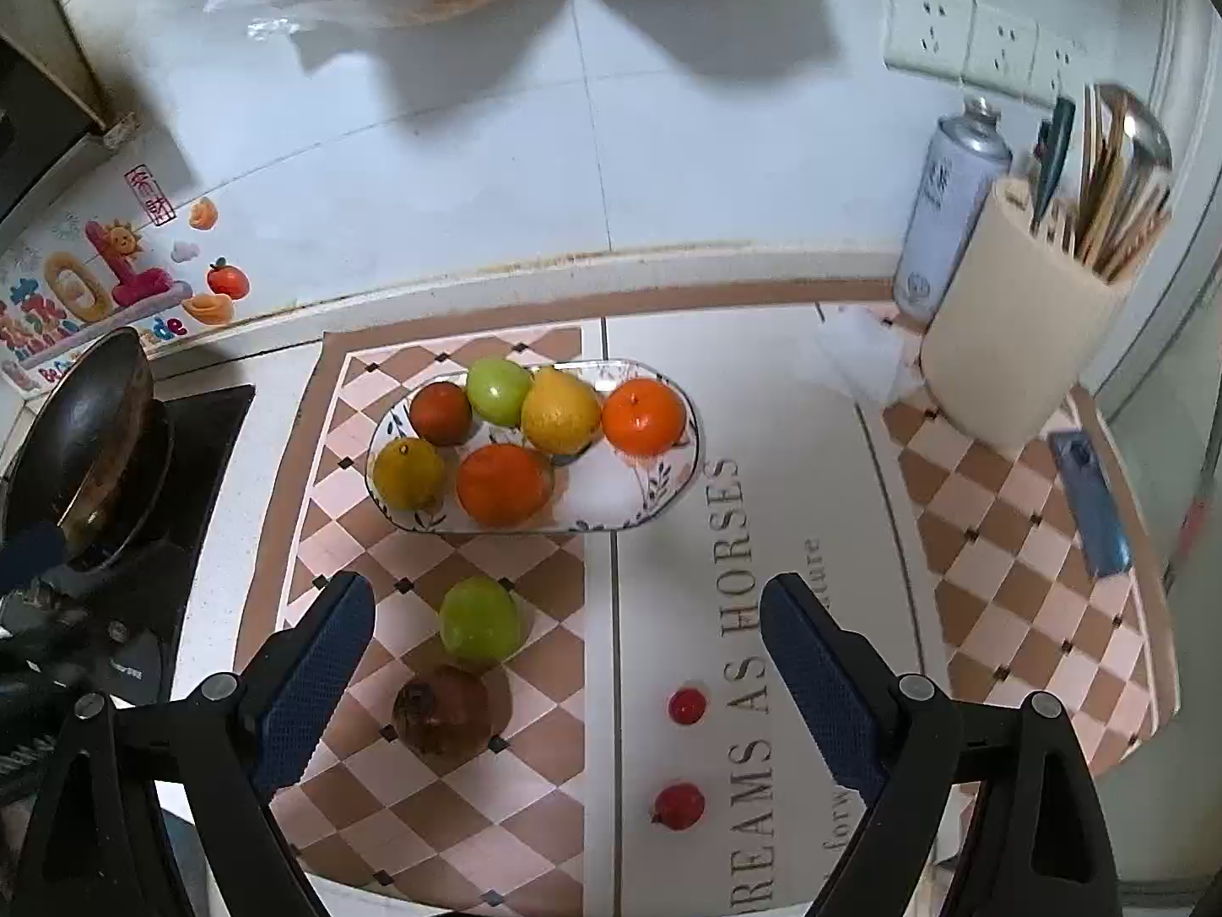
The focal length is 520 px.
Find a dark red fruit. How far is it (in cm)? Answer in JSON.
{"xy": [678, 806], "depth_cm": 25.7}
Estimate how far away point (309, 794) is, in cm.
30.2
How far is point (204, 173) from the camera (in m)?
0.39
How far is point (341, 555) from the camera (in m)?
0.42
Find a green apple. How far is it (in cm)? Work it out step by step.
Position in the image: (495, 383)
Opposite edges: (486, 419), (506, 358)
Apparent size = √((506 - 486)² + (419 - 358)²) = 64 px
Real size ≈ 5.3 cm
Distance from the camera = focal length × real size / apparent size = 520 × 5.3 / 64 = 43.1 cm
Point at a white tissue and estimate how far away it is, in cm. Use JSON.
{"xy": [852, 353], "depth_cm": 43.8}
